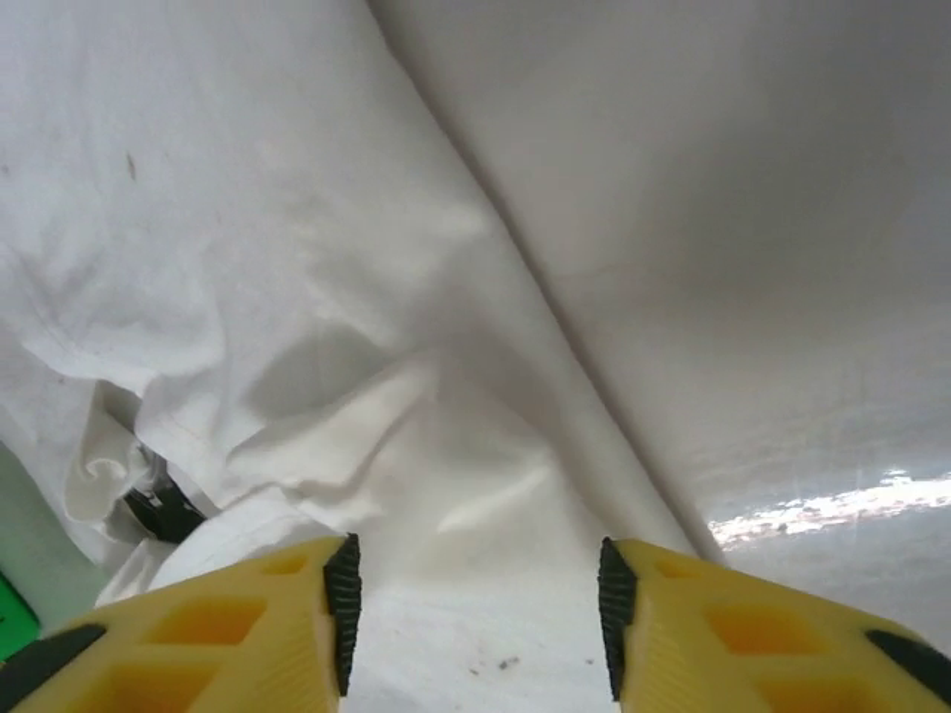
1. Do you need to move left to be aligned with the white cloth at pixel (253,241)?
Yes.
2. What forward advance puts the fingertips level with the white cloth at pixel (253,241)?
Roughly 78mm.
